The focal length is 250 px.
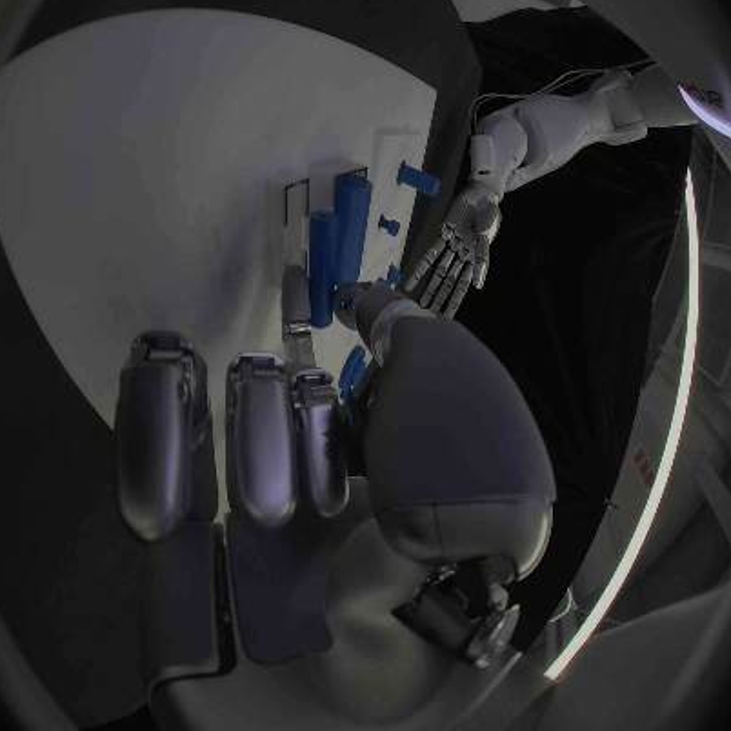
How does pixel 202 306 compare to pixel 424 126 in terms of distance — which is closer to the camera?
pixel 202 306

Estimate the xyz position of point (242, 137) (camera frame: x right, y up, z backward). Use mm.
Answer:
(-53, 79, -79)

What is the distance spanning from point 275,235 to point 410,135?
19.3 centimetres

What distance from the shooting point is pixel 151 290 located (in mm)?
74

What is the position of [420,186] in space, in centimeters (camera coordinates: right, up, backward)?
(5.8, 14.3, -21.7)

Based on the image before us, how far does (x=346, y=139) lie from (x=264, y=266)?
9.2 cm

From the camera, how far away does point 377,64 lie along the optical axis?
0.124 meters

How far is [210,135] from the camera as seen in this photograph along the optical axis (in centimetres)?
6.6

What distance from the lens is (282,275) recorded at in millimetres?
132

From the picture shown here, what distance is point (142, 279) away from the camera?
68 millimetres

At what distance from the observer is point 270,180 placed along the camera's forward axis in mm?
104

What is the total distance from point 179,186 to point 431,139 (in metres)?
0.352

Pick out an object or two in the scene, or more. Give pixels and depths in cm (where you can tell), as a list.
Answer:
- pin [322,270]: 12.5 cm
- block [331,235]

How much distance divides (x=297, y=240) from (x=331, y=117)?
0.068m

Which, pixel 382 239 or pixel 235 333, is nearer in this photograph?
pixel 235 333

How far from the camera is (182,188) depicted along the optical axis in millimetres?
68

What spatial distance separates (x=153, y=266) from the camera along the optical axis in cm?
7.1

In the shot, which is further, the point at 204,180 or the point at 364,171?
the point at 364,171
